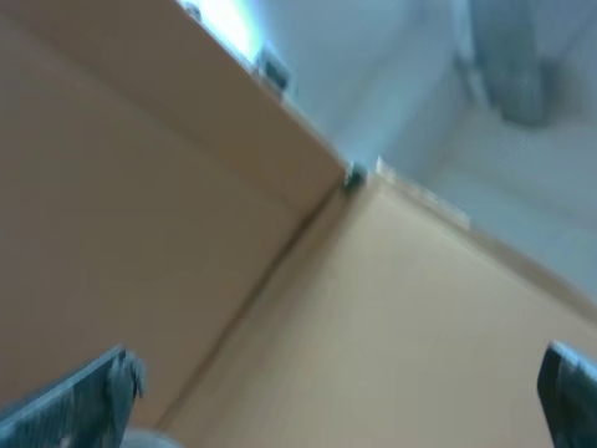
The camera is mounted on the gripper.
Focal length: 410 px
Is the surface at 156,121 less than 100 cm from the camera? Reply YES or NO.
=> YES
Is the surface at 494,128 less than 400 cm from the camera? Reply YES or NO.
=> YES
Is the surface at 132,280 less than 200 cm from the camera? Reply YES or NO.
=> YES
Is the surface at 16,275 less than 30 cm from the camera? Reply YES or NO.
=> NO
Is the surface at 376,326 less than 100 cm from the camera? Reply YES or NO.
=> YES
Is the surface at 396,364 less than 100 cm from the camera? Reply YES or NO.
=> YES
